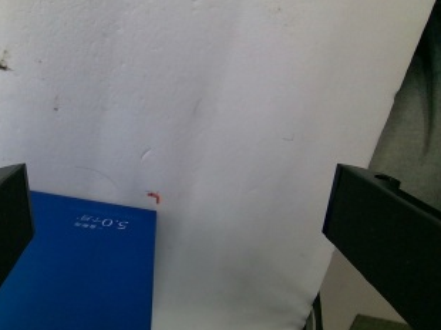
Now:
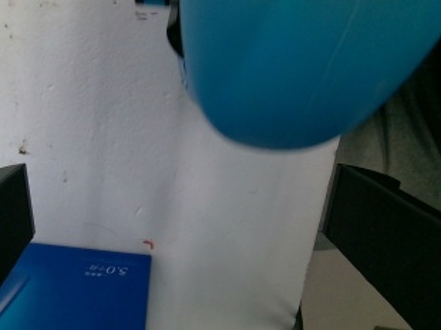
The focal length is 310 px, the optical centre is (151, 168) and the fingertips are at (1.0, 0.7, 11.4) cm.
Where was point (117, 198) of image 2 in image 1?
[120, 136]
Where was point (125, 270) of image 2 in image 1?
[125, 225]
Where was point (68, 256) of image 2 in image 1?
[55, 205]
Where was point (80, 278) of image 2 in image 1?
[70, 231]
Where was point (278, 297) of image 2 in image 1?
[293, 282]
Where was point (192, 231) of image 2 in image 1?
[209, 184]
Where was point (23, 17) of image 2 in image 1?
out of view
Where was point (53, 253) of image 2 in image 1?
[37, 202]
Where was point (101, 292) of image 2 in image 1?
[96, 246]
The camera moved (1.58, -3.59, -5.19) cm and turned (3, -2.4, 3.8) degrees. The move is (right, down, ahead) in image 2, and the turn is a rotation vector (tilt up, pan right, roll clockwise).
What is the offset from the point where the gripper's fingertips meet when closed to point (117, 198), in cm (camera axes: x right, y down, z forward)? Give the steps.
Match in image 1: (120, 136)
Lens distortion: small
Corrected for the turn = (120, 136) rotated by (-3, 2.4, -3.8) degrees = (132, 154)
Parallax in y = 154 - 198 = -44 px
Pixels from centre = 154 - 168 = -14 px
Depth = (focal length * move down - pixels from centre * move ahead) / parallax = (310 * (-3.59) - (-14) * (-5.19)) / (-44) = (-1112.9 - 72.66) / (-44) = -1185.56 / (-44) = 26.9 cm
Right of the camera = (x - centre x) * depth / focal length = (117 - 151) * 26.9 / 310 = -3.0 cm
Down from the camera = (y - centre y) * depth / focal length = (198 - 168) * 26.9 / 310 = 2.6 cm
Offset = (right, down, depth) - fingertips = (-3.0, 2.6, 26.9) - (1.0, 0.7, 11.4) = (-4.0, 1.9, 15.5) cm
Between the fingers? no
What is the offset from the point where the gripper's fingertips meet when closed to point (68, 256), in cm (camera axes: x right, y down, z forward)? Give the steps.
Match in image 1: (55, 205)
Lens distortion: small
Corrected for the turn = (55, 205) rotated by (-3, 2.4, -3.8) degrees = (72, 227)
Parallax in y = 227 - 256 = -29 px
Pixels from centre = 227 - 168 = 59 px
Depth = (focal length * move down - pixels from centre * move ahead) / parallax = (310 * (-3.59) - 59 * (-5.19)) / (-29) = (-1112.9 - (-306.21)) / (-29) = -806.69 / (-29) = 27.8 cm
Right of the camera = (x - centre x) * depth / focal length = (68 - 151) * 27.8 / 310 = -7.4 cm
Down from the camera = (y - centre y) * depth / focal length = (256 - 168) * 27.8 / 310 = 7.9 cm
Offset = (right, down, depth) - fingertips = (-7.4, 7.9, 27.8) - (1.0, 0.7, 11.4) = (-8.4, 7.2, 16.4) cm
Between the fingers? no
